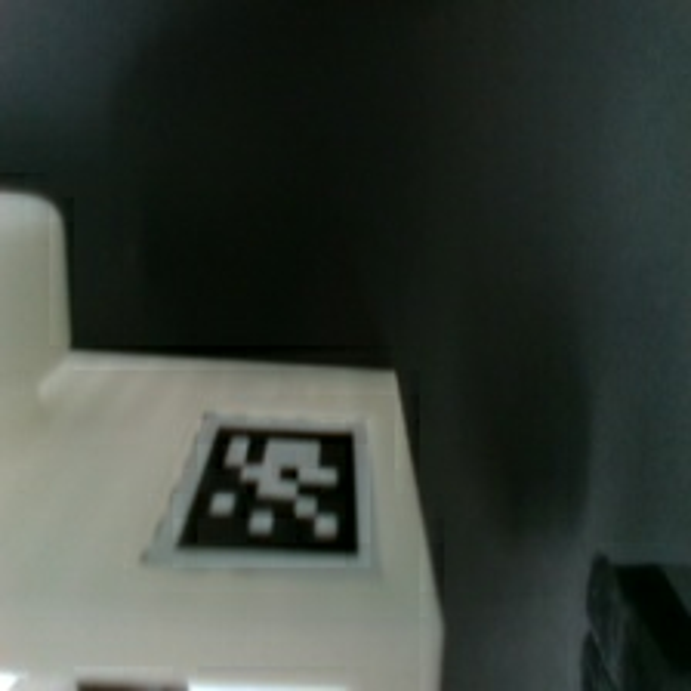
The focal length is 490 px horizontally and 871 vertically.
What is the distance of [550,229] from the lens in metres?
0.09

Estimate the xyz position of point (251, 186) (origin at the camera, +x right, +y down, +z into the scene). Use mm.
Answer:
(-17, -15, 84)

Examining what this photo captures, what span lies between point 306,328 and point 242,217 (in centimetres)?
1.6

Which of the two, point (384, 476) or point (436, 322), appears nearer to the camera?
point (384, 476)

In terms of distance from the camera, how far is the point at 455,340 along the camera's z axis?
89mm

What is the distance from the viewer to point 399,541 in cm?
5.6

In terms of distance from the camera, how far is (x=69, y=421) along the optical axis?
7.0cm

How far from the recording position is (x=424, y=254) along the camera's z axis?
8.6 cm

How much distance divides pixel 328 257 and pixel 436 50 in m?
0.03

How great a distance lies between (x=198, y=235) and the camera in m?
0.09

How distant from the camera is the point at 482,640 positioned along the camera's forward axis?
3.86 inches

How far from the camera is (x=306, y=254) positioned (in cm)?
8.6

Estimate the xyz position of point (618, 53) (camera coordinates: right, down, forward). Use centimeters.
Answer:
(4.5, -2.7, 8.2)

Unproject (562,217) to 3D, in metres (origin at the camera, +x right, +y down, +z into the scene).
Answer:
(0.037, -0.012, 0.086)

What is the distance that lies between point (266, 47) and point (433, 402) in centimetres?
4.6

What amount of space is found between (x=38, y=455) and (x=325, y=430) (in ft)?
0.12

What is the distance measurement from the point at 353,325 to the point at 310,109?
22 mm

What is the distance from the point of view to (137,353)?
0.09 meters

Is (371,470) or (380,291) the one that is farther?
(380,291)

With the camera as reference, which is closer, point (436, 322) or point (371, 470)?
point (371, 470)
